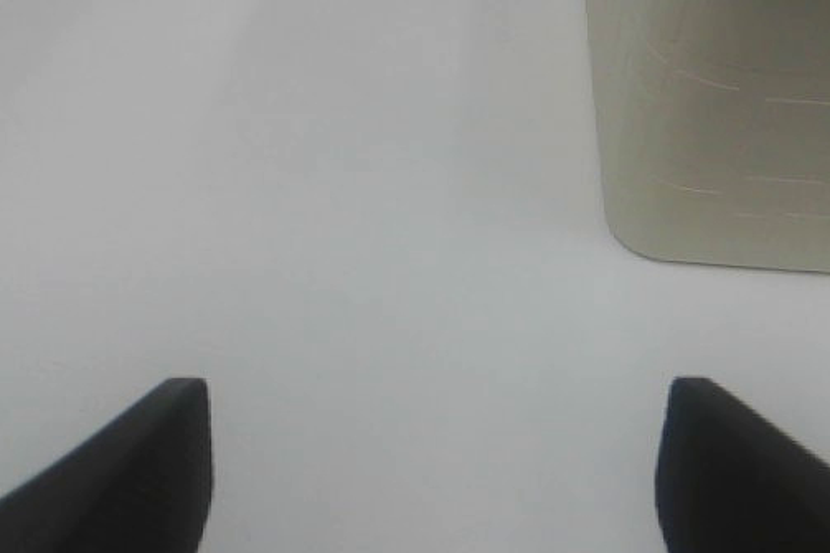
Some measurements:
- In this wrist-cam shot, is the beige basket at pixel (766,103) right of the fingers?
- yes
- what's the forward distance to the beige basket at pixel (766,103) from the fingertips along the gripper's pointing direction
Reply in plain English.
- Close to 227 mm.
